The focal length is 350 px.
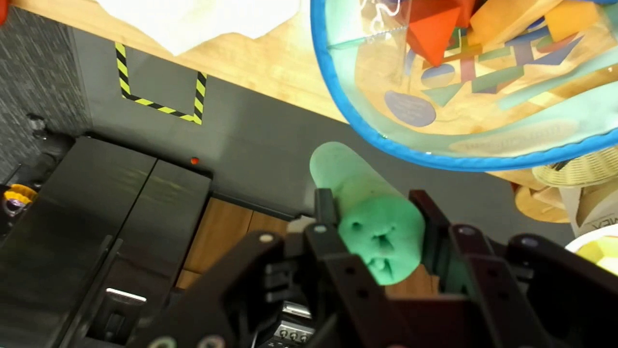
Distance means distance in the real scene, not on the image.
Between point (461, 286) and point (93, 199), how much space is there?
96.51 inches

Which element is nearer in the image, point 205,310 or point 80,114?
point 205,310

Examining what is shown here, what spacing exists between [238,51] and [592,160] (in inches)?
22.50

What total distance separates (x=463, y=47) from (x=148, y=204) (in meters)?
2.228

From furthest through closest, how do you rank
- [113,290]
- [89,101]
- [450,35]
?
[89,101]
[113,290]
[450,35]

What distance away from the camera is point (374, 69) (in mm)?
325

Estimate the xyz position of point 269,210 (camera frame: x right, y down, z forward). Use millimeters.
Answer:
(-313, 280, 2779)

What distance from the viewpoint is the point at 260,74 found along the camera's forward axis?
602mm

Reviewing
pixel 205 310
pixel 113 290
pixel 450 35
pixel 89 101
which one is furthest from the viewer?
pixel 89 101

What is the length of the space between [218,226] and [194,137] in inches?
25.26

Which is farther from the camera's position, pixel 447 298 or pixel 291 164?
pixel 291 164

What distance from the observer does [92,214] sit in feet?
6.895

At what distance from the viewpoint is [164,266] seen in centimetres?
211.9

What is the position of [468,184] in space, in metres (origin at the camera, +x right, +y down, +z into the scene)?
(0.973, 0.062, 2.174)

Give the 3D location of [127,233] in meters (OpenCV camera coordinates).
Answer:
(-1.090, 0.353, 2.126)

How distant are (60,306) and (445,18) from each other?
87.72 inches

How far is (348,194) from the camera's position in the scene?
15.9 centimetres

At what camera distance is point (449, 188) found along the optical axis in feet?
7.295

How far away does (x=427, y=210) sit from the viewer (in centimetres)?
14.7

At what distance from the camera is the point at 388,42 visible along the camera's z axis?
0.979 feet

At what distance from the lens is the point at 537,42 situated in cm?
35.1

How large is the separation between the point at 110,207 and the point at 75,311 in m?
0.601
